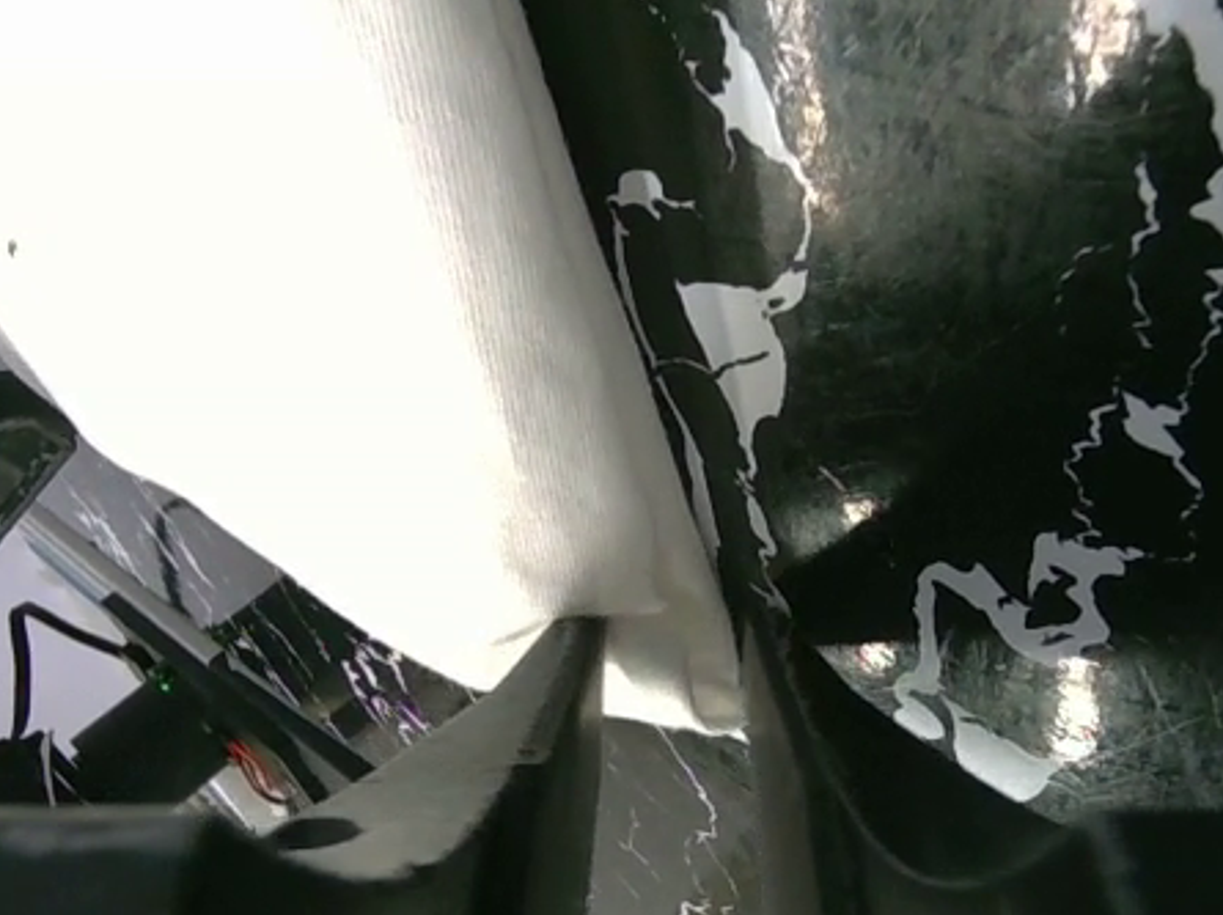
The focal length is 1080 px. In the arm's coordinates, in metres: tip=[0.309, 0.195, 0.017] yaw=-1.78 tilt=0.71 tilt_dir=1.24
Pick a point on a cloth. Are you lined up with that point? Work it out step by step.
Cloth: at (188, 83)
Where the gripper would land, going straight down: (671, 627)
Error right in the image ≈ -0.065 m
Error up in the image ≈ 0.063 m
Image right, in the arm's axes = (cos(yaw), sin(yaw)) = (cos(-1.78), sin(-1.78)) = (-0.208, -0.978)
Image up, in the arm's axes = (-sin(yaw), cos(yaw)) = (0.978, -0.208)
Move = error right × image right + error up × image up = -0.065 × (-0.208, -0.978) + 0.063 × (0.978, -0.208) = (0.075, 0.050) m
Goal = tip + move = (0.309, 0.195) + (0.075, 0.050) = (0.384, 0.245) m
Distance to move = √(0.075² + 0.050²) = 0.090 m
Lined up (within 0.02 m)? 0.090 ≥ 0.02, so no
